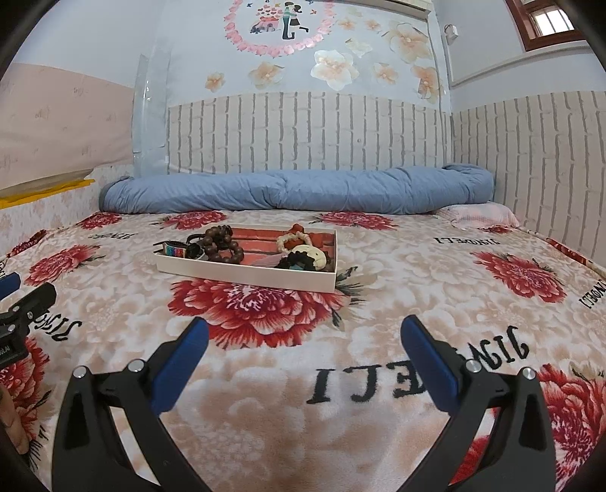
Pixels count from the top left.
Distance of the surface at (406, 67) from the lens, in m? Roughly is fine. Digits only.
1.04
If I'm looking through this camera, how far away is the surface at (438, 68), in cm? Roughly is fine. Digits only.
101
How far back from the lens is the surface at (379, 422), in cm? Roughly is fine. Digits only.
14
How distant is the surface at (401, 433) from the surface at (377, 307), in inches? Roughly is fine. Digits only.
8
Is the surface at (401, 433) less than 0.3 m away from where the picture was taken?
Yes.
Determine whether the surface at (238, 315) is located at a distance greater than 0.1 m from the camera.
Yes.
